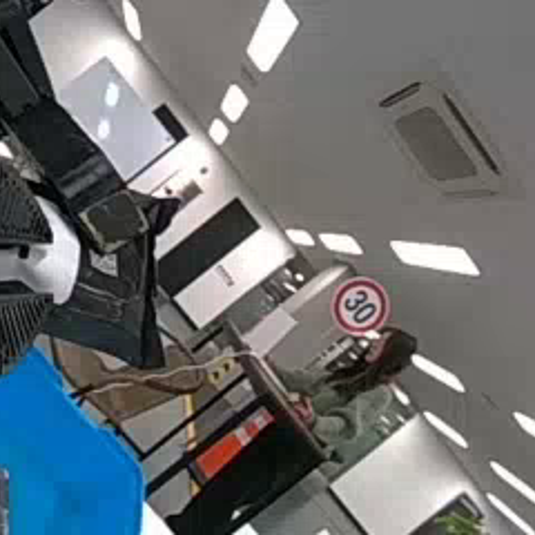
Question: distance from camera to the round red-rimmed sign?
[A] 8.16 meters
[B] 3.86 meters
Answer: B

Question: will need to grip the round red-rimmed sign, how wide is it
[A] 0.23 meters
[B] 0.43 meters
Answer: B

